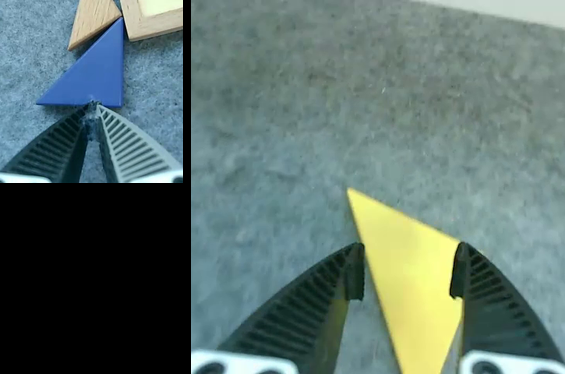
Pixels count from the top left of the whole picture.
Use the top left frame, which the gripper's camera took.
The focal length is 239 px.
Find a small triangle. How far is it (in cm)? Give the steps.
Location: (92, 9)
Edge pixels: (77, 6), (120, 16)
Size in pixels = sqrt((120 - 77)^2 + (16 - 6)^2) = 44 px
Physical size ≈ 2.4 cm
Distance from the camera = focal length * physical size / size in pixels = 239 * 2.4 / 44 = 13.0 cm
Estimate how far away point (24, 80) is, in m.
0.138
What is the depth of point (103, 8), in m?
0.124
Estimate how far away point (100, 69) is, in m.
0.122
